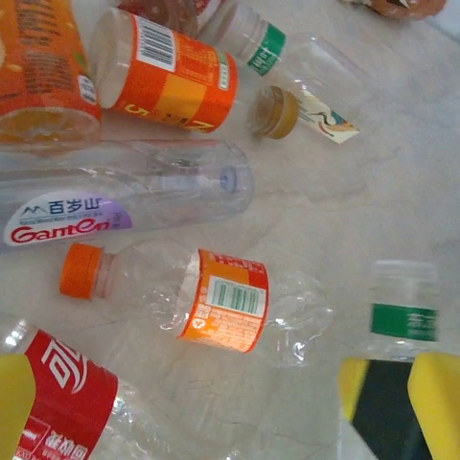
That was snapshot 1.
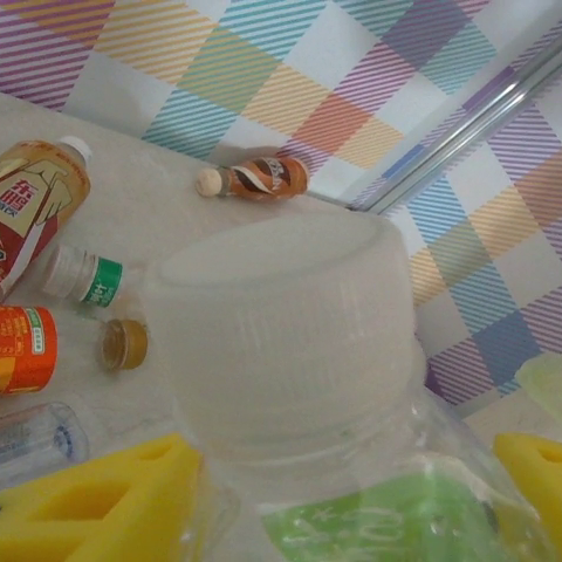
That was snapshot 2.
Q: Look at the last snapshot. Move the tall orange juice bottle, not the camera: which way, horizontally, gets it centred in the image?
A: right
